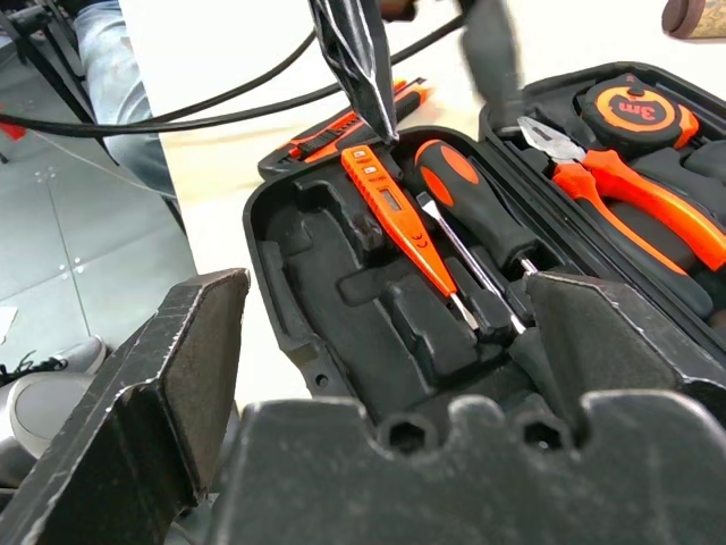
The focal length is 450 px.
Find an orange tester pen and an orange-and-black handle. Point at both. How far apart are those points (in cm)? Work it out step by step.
Orange tester pen: at (390, 204), depth ≈ 23.1 cm
Orange-and-black handle: at (472, 204), depth ≈ 23.2 cm
Offset across the image ≈ 4.2 cm
Depth offset = 23.2 - 23.1 = 0.1 cm
Straight-line distance = √(offset across the image² + depth offset²) = √(4.2² + 0.1²) = 4.2 cm
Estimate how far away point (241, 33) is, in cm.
41.3
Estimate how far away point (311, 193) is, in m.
0.26
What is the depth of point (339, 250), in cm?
24.6
